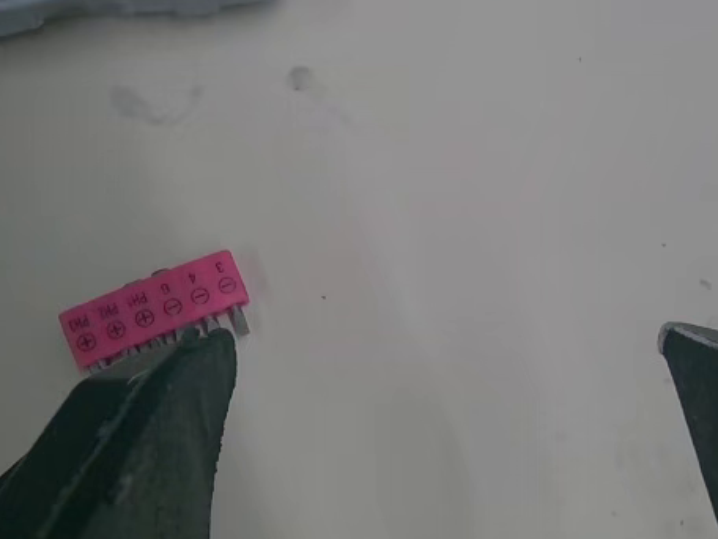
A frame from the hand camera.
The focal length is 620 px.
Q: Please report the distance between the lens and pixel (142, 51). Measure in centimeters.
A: Approximately 19.6cm
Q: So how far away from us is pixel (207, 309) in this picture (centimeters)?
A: Approximately 16.7cm
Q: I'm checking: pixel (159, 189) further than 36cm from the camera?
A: No
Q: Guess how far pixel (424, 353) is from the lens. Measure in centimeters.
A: Approximately 17.8cm
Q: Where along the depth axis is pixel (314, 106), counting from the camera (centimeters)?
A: Approximately 19.7cm
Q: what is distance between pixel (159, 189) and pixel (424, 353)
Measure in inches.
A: Approximately 3.5in
